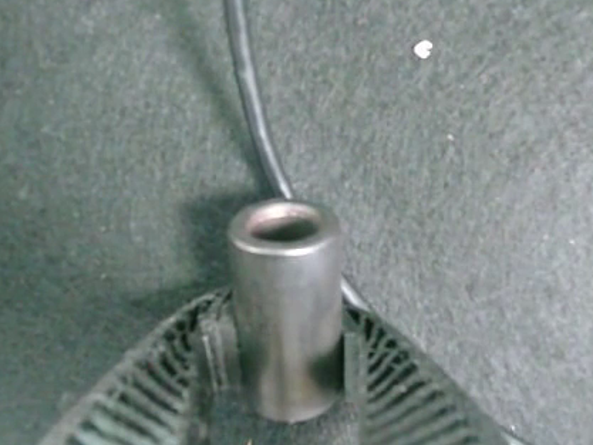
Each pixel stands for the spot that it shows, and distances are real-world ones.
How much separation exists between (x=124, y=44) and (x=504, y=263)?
0.089 meters

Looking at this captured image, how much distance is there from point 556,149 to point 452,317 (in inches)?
1.54

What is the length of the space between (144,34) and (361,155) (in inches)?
2.00

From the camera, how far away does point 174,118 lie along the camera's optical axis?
13.3cm

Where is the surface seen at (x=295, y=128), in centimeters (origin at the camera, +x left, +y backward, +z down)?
(0.0, -13.0, -1.9)

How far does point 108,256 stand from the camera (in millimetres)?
135

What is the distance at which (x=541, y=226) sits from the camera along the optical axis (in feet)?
0.413

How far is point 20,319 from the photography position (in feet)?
0.453

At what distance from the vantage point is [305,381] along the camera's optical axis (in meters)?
0.115

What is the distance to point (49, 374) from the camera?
0.453ft

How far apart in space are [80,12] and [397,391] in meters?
0.098

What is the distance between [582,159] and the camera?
0.124 meters

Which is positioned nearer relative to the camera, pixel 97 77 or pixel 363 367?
pixel 363 367

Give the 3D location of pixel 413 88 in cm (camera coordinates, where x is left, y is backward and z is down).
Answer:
(-2.3, -12.7, -2.7)

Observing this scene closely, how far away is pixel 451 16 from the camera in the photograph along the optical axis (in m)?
0.126

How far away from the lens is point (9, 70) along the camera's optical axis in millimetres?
136

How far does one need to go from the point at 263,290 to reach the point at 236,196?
1.19 inches

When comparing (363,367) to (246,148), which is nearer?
(363,367)

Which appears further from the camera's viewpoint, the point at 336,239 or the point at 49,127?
the point at 49,127

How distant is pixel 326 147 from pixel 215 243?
1.19 inches

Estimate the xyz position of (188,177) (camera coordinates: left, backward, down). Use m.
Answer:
(0.022, -0.133, -0.009)
